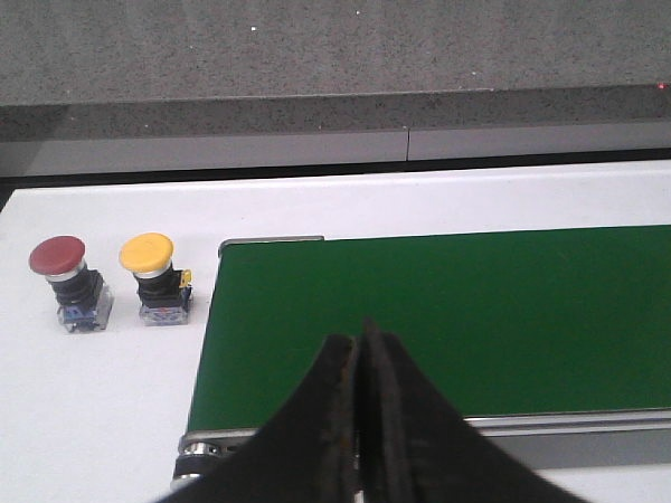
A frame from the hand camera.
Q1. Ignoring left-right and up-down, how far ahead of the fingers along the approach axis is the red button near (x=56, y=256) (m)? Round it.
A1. 0.28 m

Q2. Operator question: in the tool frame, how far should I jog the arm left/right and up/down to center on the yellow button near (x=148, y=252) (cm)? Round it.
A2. Left: 15 cm / down: 7 cm

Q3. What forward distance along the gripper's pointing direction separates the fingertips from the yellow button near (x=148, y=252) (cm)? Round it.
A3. 28 cm

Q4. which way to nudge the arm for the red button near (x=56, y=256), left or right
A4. Left

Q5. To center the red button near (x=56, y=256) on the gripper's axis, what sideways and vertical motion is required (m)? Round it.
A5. Left: 0.21 m / down: 0.08 m

